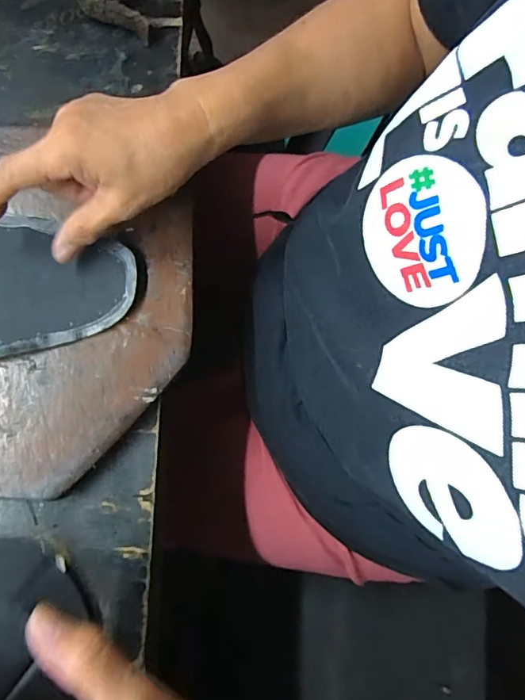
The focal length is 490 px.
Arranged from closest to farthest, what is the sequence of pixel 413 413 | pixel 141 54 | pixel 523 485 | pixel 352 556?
pixel 523 485, pixel 413 413, pixel 141 54, pixel 352 556

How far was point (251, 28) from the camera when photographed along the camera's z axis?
3.907 feet

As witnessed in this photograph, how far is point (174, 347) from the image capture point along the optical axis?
0.325 meters

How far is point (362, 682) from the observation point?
0.520 m

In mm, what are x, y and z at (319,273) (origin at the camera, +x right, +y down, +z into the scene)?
(31, -48, 302)

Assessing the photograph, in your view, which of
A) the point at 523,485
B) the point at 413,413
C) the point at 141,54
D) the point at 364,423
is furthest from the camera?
the point at 141,54

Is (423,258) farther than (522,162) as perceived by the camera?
Yes

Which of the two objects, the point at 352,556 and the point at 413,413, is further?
the point at 352,556

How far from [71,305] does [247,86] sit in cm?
18.2

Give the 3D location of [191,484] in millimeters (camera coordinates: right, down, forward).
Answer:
(-73, 126, 470)

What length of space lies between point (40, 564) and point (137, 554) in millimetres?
62

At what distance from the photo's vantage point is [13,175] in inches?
10.26

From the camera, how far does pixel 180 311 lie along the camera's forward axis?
33.0cm

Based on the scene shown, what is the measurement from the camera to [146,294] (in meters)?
0.330

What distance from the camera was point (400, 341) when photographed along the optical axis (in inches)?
9.97

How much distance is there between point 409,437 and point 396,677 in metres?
0.408

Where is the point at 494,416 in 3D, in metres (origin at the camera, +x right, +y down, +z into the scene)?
(0.086, 0.024, 0.207)

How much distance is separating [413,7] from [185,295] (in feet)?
0.781

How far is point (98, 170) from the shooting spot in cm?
26.4

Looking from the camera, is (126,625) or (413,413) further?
(126,625)

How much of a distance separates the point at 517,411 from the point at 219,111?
0.220m

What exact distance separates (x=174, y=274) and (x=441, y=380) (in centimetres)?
18.7

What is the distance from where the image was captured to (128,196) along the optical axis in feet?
0.911
